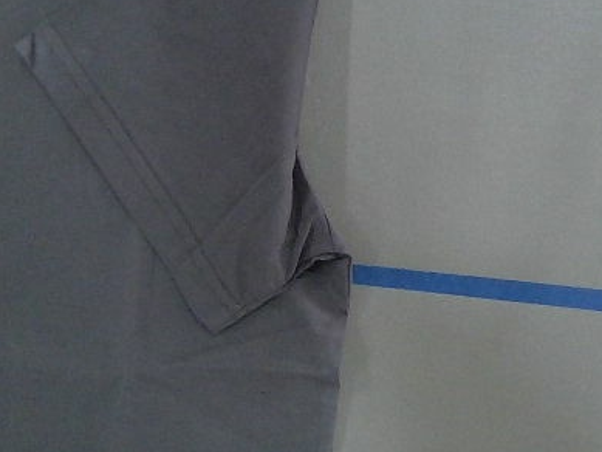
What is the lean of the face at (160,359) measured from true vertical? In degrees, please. 89°
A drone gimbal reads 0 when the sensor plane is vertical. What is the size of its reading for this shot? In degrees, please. 76°
